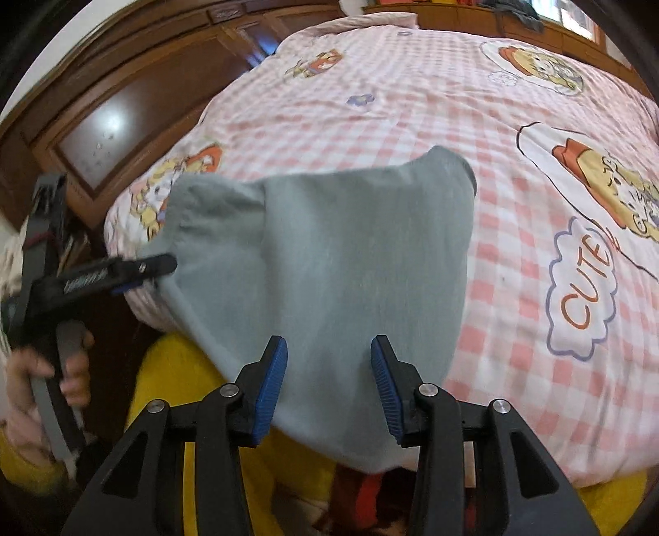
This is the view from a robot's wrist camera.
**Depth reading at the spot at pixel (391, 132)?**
Approximately 28.5 cm

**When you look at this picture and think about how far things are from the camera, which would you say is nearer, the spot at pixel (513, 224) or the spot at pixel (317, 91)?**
The spot at pixel (513, 224)

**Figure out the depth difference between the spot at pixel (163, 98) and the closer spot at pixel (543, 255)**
Approximately 31.0 cm

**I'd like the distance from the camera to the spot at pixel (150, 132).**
Approximately 45.6 cm

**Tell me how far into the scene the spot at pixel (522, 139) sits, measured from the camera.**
Approximately 22.9 cm

